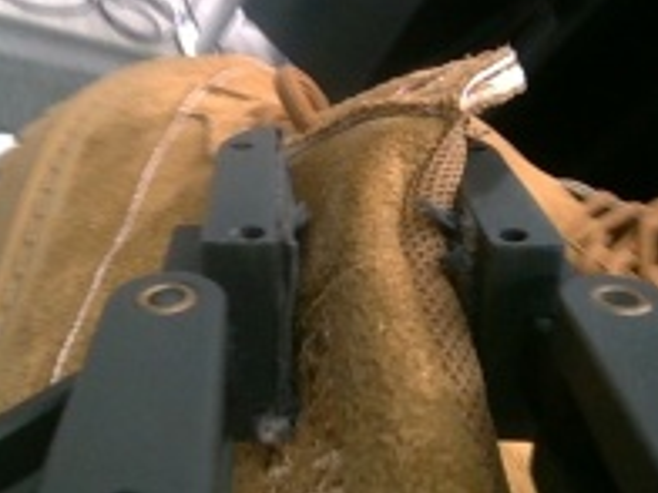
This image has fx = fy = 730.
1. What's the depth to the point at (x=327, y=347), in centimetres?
9 cm.
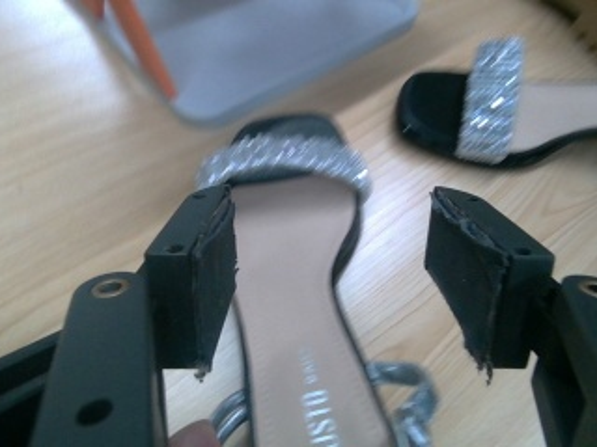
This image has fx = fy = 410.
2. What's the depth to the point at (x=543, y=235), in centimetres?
25 cm.
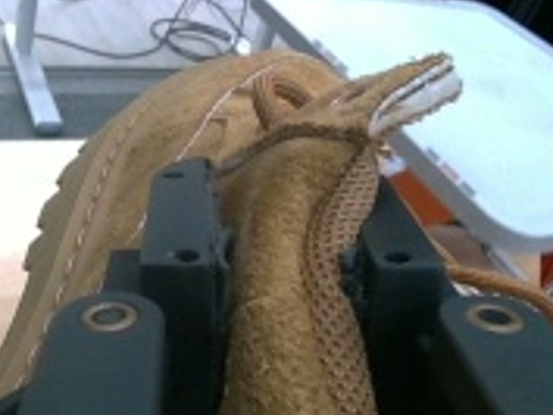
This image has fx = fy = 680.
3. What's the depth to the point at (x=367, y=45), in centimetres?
43 cm.
